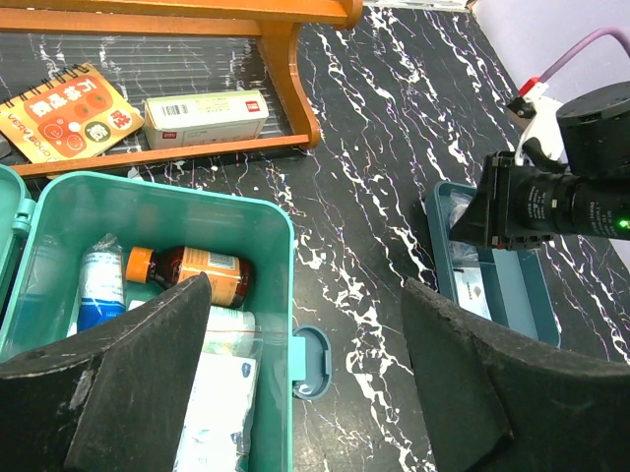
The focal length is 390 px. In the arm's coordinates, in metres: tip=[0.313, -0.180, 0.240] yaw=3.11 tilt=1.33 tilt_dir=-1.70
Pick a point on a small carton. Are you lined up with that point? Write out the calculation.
Small carton: at (202, 118)
Where the gripper would land if it went straight down: (224, 348)
Error right in the image ≈ -0.041 m
Error up in the image ≈ 0.208 m
Image right, in the arm's axes = (cos(yaw), sin(yaw)) = (cos(3.11), sin(3.11)) = (-1.000, 0.032)
Image up, in the arm's axes = (-sin(yaw), cos(yaw)) = (-0.032, -1.000)
Move = error right × image right + error up × image up = -0.041 × (-1.000, 0.032) + 0.208 × (-0.032, -1.000) = (0.034, -0.209) m
Goal = tip + move = (0.313, -0.180) + (0.034, -0.209) = (0.347, -0.389) m
Length of the move = √(0.034² + (-0.209)²) = 0.212 m
Lined up (within 0.02 m)? 0.212 ≥ 0.02, so no
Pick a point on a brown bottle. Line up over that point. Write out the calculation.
Brown bottle: at (171, 265)
Where the gripper would land if it went straight down: (224, 348)
Error right in the image ≈ -0.044 m
Error up in the image ≈ 0.066 m
Image right, in the arm's axes = (cos(yaw), sin(yaw)) = (cos(3.11), sin(3.11)) = (-1.000, 0.032)
Image up, in the arm's axes = (-sin(yaw), cos(yaw)) = (-0.032, -1.000)
Move = error right × image right + error up × image up = -0.044 × (-1.000, 0.032) + 0.066 × (-0.032, -1.000) = (0.042, -0.067) m
Goal = tip + move = (0.313, -0.180) + (0.042, -0.067) = (0.355, -0.247) m
Length of the move = √(0.042² + (-0.067)²) = 0.079 m
Lined up to begin with (within 0.02 m)? 0.079 ≥ 0.02, so no
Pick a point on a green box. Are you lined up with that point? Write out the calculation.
Green box: at (82, 206)
Where the gripper would land if it went straight down: (224, 348)
Error right in the image ≈ -0.110 m
Error up in the image ≈ 0.083 m
Image right, in the arm's axes = (cos(yaw), sin(yaw)) = (cos(3.11), sin(3.11)) = (-1.000, 0.032)
Image up, in the arm's axes = (-sin(yaw), cos(yaw)) = (-0.032, -1.000)
Move = error right × image right + error up × image up = -0.110 × (-1.000, 0.032) + 0.083 × (-0.032, -1.000) = (0.107, -0.087) m
Goal = tip + move = (0.313, -0.180) + (0.107, -0.087) = (0.420, -0.267) m
Length of the move = √(0.107² + (-0.087)²) = 0.138 m
Lined up (within 0.02 m)? 0.138 ≥ 0.02, so no
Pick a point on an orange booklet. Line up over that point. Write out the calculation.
Orange booklet: at (75, 115)
Where the gripper would land if it went straight down: (224, 348)
Error right in the image ≈ -0.153 m
Error up in the image ≈ 0.208 m
Image right, in the arm's axes = (cos(yaw), sin(yaw)) = (cos(3.11), sin(3.11)) = (-1.000, 0.032)
Image up, in the arm's axes = (-sin(yaw), cos(yaw)) = (-0.032, -1.000)
Move = error right × image right + error up × image up = -0.153 × (-1.000, 0.032) + 0.208 × (-0.032, -1.000) = (0.146, -0.213) m
Goal = tip + move = (0.313, -0.180) + (0.146, -0.213) = (0.459, -0.393) m
Length of the move = √(0.146² + (-0.213)²) = 0.258 m
Lined up to begin with (within 0.02 m)? 0.258 ≥ 0.02, so no
